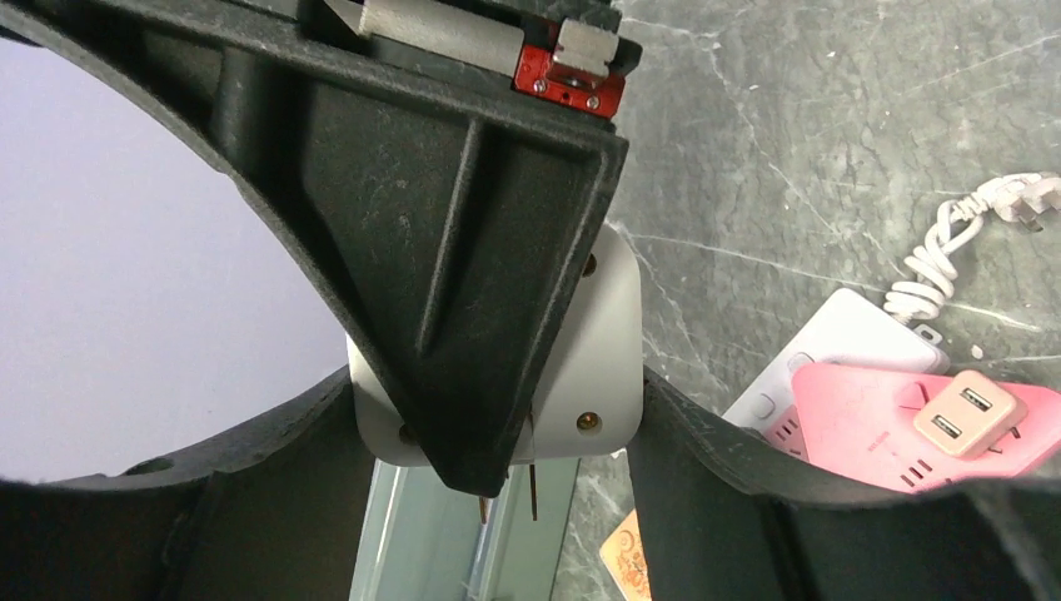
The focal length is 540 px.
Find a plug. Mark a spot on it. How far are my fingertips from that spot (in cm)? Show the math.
Where the fingertips would meet: at (506, 367), depth ~ 14.9 cm
Plug: at (970, 413), depth ~ 25.4 cm
Ahead = object depth - fingertip depth = 25.4 - 14.9 = 10.5 cm
Right of the fingertips ~ 21.6 cm
Down from the fingertips ~ 3.5 cm
Straight-line distance = sqrt(ahead**2 + right**2 + down**2) = sqrt(10.5**2 + 21.6**2 + 3.5**2) = 24.3 cm
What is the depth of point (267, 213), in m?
0.090
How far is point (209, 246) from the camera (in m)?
0.557
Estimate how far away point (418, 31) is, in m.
0.083
